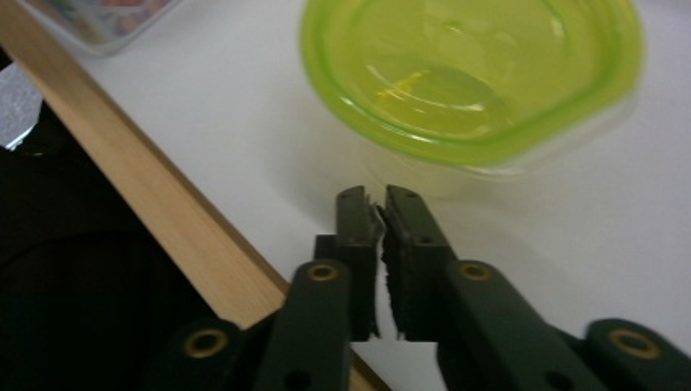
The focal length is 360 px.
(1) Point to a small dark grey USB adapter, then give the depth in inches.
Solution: I don't see a small dark grey USB adapter.
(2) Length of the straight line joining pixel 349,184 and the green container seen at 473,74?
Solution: The actual distance between pixel 349,184 and the green container seen at 473,74 is close to 3.5 inches.
